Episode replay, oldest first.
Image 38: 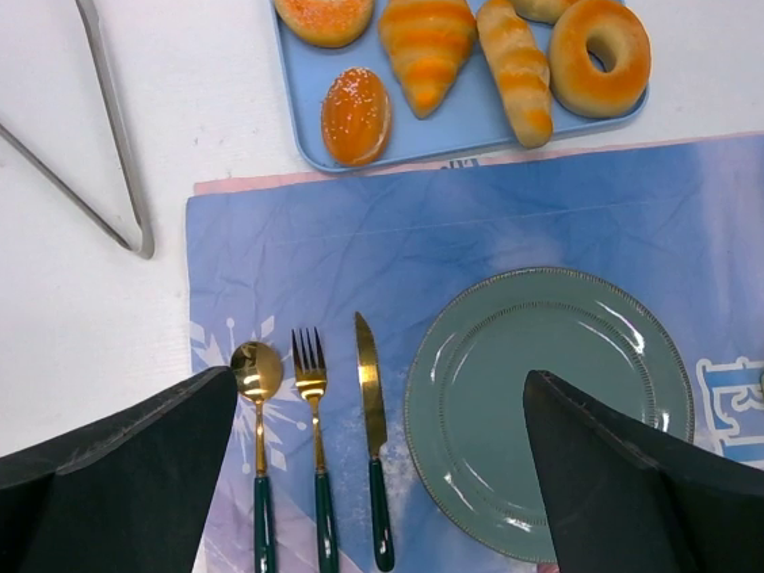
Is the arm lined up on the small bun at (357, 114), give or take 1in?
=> no
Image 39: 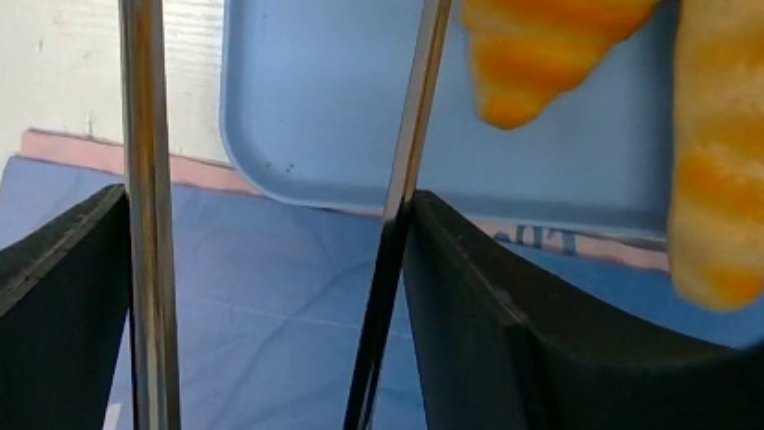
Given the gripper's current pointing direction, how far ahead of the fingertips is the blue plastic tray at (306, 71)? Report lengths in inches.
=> 4.8in
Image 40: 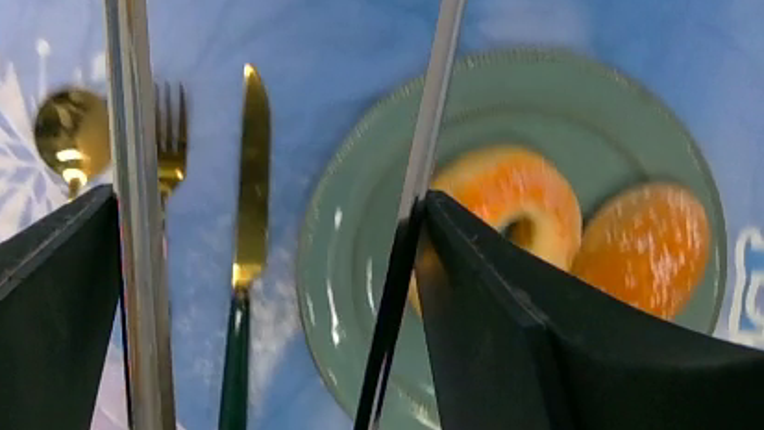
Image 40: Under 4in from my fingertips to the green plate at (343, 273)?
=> no
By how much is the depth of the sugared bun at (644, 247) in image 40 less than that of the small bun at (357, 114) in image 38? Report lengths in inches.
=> 2.8in
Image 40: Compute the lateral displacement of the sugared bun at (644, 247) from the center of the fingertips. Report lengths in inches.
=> right by 6.5in
